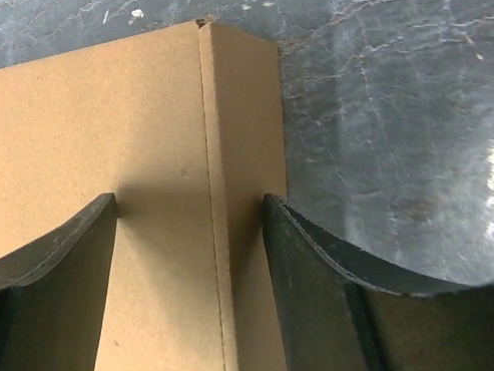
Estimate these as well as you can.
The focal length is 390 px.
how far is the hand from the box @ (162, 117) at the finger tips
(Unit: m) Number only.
0.04
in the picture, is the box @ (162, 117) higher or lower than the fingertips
higher
